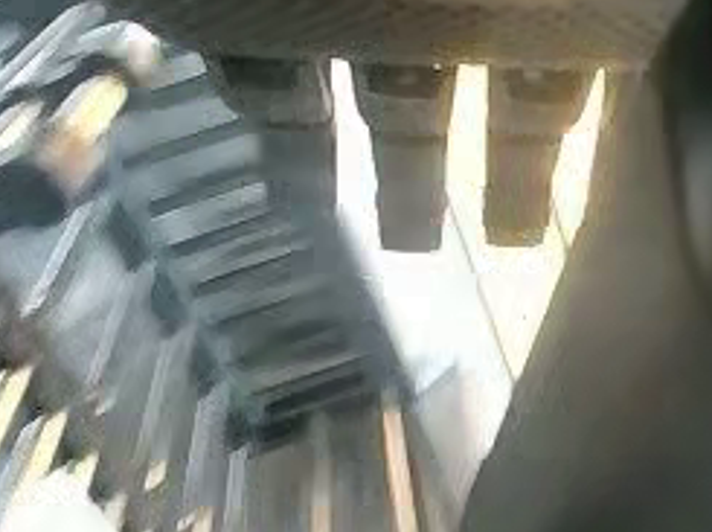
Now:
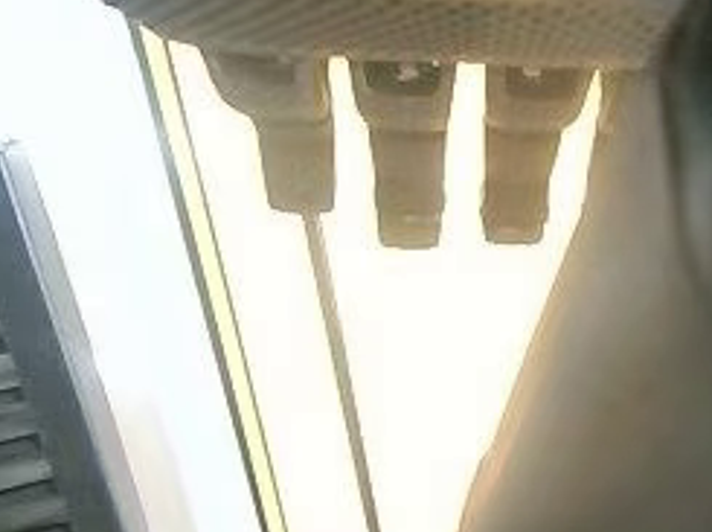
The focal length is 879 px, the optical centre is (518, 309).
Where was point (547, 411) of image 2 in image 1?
on the gripper
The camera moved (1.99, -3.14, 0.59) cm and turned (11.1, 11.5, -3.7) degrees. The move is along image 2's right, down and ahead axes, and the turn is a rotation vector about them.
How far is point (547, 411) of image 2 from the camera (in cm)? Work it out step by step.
Same point in image 1: it moves with the camera, so can't triangulate
Depth by eye ≈ 6.5 cm
